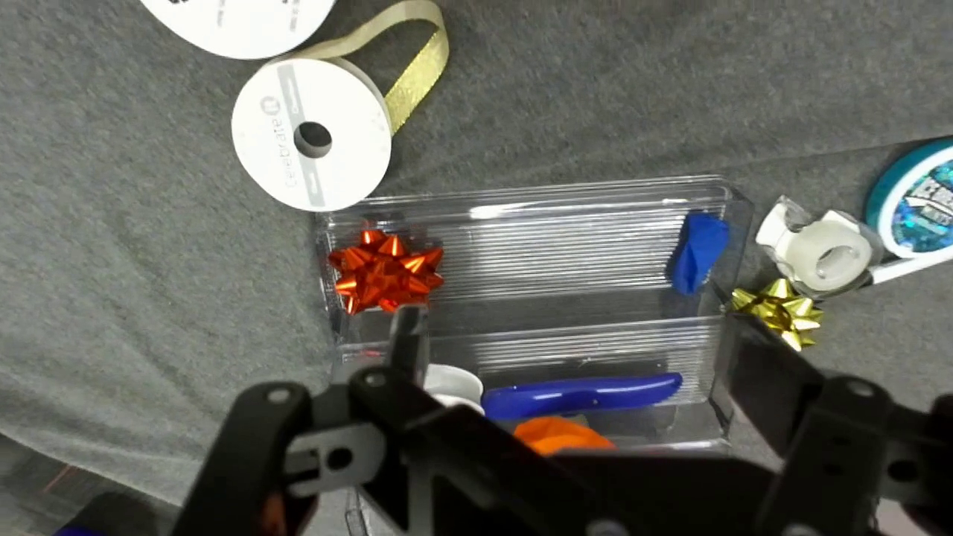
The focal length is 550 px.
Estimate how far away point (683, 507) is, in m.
0.084
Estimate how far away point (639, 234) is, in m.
0.350
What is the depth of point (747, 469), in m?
0.093
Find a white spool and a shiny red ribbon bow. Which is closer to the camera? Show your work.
White spool: pixel (302, 90), depth ≈ 27.6 cm
Shiny red ribbon bow: pixel (389, 280), depth ≈ 32.7 cm
Comparison: 27.6 < 32.7
Answer: white spool
